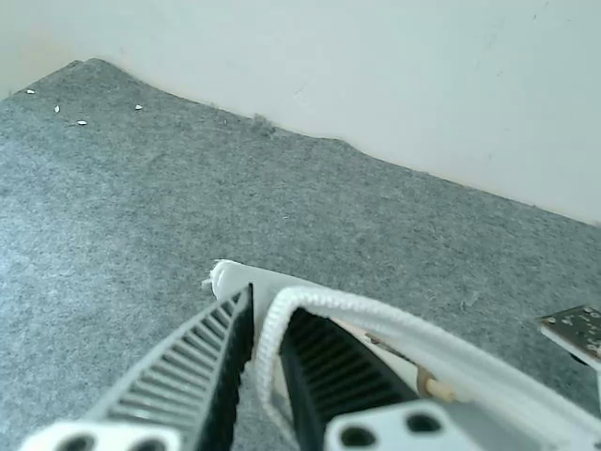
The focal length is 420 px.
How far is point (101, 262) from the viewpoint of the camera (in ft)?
1.076

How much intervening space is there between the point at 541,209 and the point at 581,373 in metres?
0.164

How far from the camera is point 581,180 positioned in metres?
0.394

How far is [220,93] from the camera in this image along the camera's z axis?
47.4 cm

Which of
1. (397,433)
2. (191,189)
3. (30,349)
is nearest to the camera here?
(397,433)

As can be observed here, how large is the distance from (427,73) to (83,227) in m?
0.328

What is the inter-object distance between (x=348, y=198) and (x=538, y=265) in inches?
6.81

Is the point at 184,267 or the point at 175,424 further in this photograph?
the point at 184,267

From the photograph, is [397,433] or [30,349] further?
[30,349]

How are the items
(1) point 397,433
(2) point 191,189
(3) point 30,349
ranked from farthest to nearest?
(2) point 191,189
(3) point 30,349
(1) point 397,433

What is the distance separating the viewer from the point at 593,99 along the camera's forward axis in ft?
1.154

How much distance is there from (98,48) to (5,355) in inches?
14.90

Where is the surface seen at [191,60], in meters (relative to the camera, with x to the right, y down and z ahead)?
(-0.119, -0.188, 0.467)

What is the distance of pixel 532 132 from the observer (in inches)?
15.12

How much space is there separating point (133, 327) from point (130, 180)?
0.478 ft

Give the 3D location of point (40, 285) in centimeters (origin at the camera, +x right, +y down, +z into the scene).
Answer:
(-19.0, 3.9, 31.2)

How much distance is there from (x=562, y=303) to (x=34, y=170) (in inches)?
18.40

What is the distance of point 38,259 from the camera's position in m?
0.326

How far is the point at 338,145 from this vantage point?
0.441 metres

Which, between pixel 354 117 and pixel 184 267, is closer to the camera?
pixel 184 267

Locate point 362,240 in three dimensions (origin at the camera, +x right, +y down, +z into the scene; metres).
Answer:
(0.055, 0.007, 0.365)

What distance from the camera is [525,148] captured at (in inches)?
15.55

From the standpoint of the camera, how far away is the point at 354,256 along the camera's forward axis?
1.159 ft
